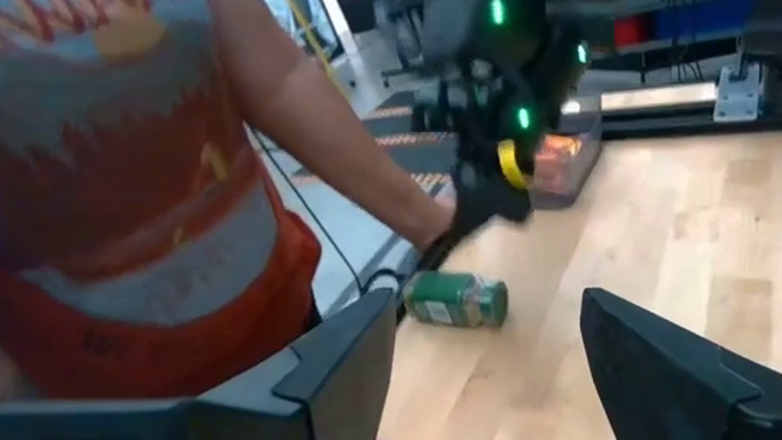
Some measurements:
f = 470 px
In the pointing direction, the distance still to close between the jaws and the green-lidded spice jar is 32.7 centimetres.
